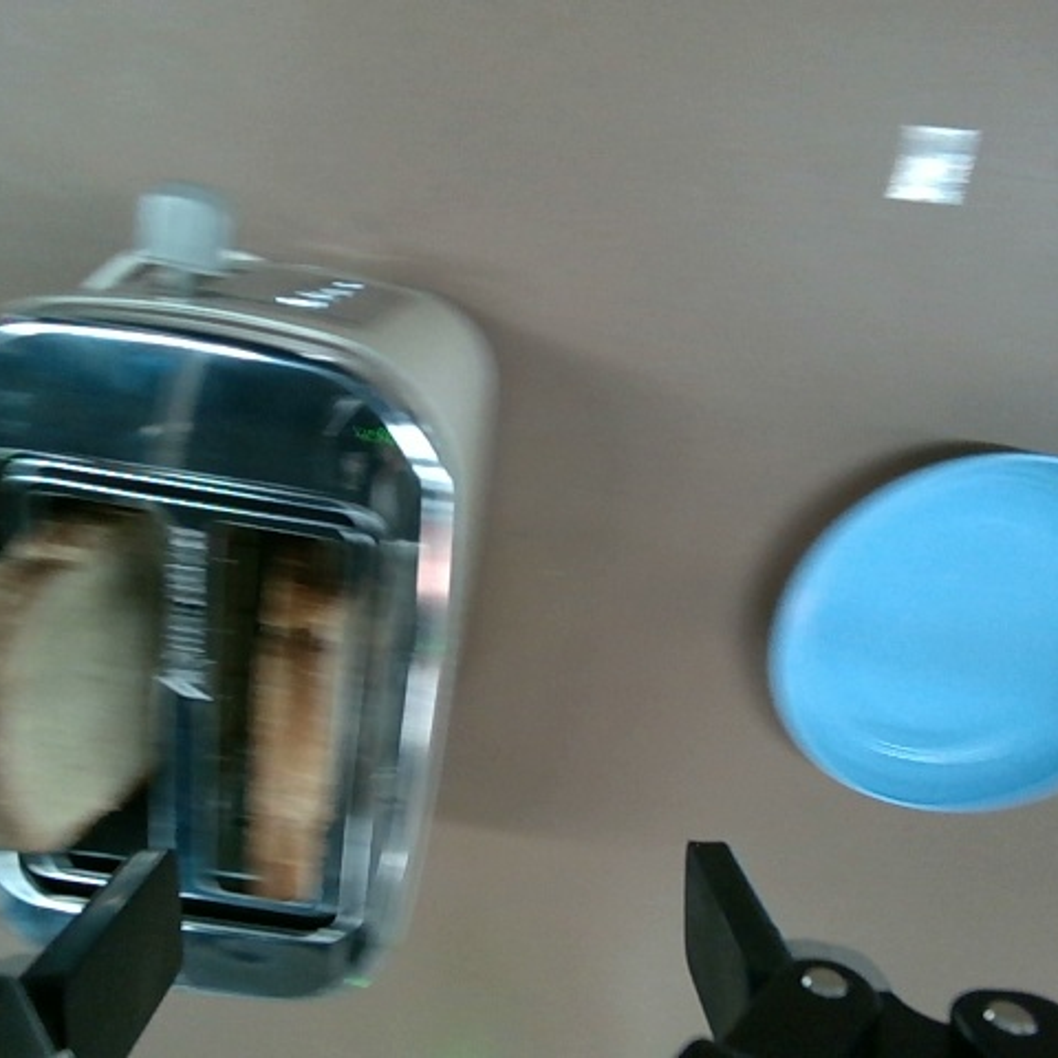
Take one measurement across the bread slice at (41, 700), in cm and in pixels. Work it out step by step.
Physical size ≈ 9.7 cm
Endpoints: (41, 525), (41, 849)
Apparent size = 849 - 525 = 324 px
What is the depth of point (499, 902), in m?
0.524
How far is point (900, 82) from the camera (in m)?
0.350
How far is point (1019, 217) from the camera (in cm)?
36.6
